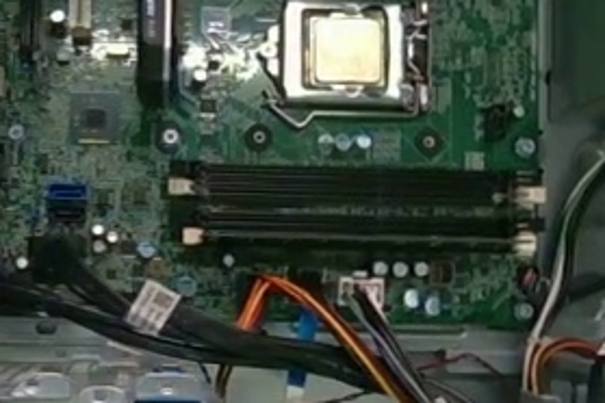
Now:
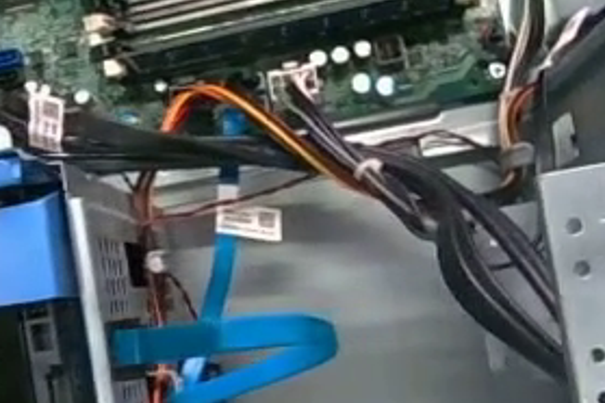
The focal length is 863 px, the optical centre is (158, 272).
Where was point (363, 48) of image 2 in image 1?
[421, 269]
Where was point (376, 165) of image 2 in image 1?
out of view
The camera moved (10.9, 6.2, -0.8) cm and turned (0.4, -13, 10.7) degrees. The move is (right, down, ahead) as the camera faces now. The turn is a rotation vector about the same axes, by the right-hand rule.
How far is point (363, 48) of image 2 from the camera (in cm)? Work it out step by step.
Match in image 1: (421, 269)
Lens distortion: small
With the camera's turn undone = (421, 269) rotated by (-0.4, 13, -10.7) degrees = (649, 202)
Disparity in x = 649 - 363 = 286 px
Pixels from centre = 649 - 158 = 491 px
Depth = (focal length * move right - pixels from centre * move ahead) / disparity = (863 * 10.9 - 491 * (-0.8)) / 286 = (9406.7 - (-392.8)) / 286 = 9799.5 / 286 = 34.3 cm
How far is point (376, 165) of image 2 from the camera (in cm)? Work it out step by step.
Match in image 1: out of view, so can't triangulate
Estimated depth ≈ 29.7 cm
